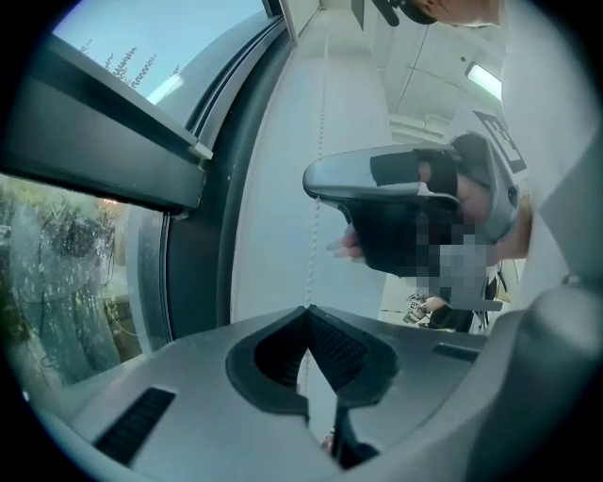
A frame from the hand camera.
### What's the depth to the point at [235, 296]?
I'd say 8.3 in.

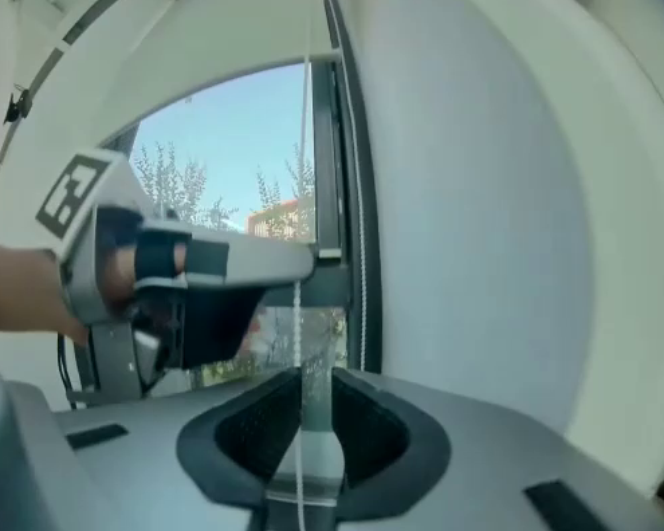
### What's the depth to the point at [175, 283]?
I'd say 3.3 in.

